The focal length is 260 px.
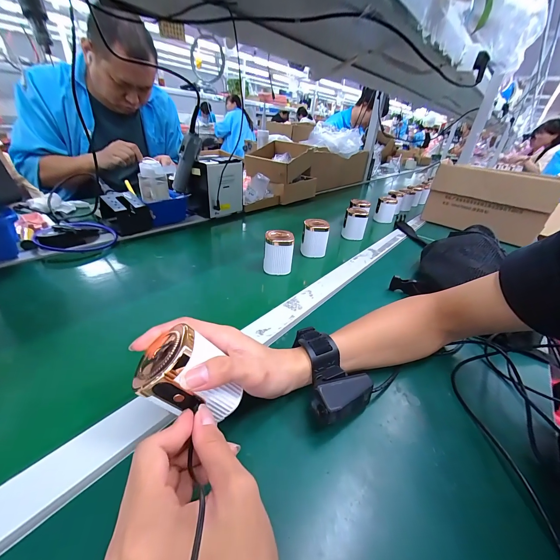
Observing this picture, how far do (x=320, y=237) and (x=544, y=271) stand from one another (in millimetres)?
360

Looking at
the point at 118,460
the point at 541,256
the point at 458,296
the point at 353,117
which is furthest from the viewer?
the point at 353,117

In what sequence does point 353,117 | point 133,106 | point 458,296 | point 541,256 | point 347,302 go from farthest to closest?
point 353,117 → point 133,106 → point 347,302 → point 458,296 → point 541,256

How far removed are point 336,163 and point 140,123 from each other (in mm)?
761

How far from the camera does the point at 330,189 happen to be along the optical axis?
3.779ft

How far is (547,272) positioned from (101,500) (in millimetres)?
419

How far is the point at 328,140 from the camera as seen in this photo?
3.482 feet

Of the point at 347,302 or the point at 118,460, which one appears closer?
the point at 118,460

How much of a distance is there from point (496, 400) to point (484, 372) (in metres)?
0.036

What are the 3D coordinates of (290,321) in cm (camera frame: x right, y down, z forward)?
(1.6, 6.1, 37.7)

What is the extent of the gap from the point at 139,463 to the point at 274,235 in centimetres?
39.8

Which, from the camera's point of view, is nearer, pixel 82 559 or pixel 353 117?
pixel 82 559

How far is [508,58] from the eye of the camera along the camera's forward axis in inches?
25.09

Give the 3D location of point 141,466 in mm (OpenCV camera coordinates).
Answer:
(-74, 100, 138)

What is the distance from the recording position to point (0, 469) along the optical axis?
0.367 metres

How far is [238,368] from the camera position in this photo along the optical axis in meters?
0.196

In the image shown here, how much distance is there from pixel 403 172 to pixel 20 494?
7.292 feet

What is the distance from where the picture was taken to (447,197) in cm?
79.5

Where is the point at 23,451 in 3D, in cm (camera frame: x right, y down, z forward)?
(-38.2, 25.6, 38.4)

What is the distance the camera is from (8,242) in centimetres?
45.2

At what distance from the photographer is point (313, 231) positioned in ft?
1.776

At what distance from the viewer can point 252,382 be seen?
20.7cm

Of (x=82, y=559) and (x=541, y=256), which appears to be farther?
(x=541, y=256)
